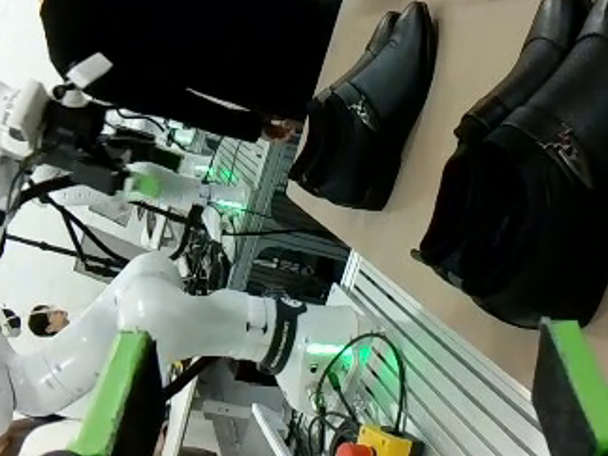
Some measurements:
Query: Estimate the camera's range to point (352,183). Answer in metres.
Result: Somewhere near 0.82 m.
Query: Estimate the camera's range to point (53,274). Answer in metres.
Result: Somewhere near 4.39 m.
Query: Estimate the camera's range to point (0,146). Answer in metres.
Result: Somewhere near 0.78 m.
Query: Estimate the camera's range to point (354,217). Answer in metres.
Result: Somewhere near 0.93 m.
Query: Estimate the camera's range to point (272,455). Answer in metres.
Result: Somewhere near 1.24 m.
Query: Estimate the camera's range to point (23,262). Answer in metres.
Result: Somewhere near 4.31 m.
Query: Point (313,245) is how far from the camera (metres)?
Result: Close to 2.28 m.
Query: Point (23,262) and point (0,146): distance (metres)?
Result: roughly 3.85 m
